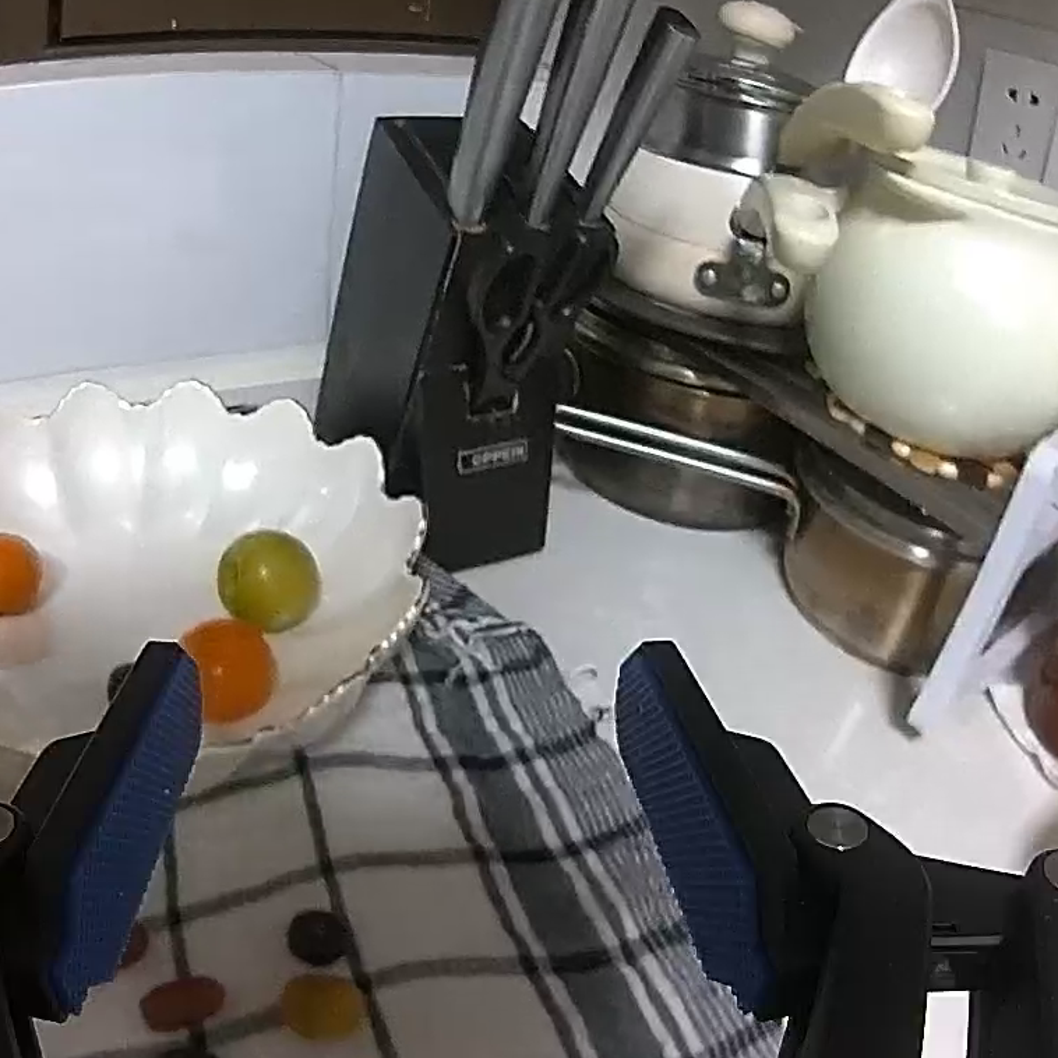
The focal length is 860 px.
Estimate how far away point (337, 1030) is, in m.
0.226
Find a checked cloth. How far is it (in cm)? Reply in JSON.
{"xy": [468, 861], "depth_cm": 30.6}
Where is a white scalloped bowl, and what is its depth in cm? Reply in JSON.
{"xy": [119, 464], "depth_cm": 47.9}
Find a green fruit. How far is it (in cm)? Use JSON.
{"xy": [268, 578], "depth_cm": 38.8}
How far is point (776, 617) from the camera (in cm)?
45.4
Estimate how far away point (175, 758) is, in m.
0.102
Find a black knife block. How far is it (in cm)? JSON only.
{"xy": [447, 359], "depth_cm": 42.2}
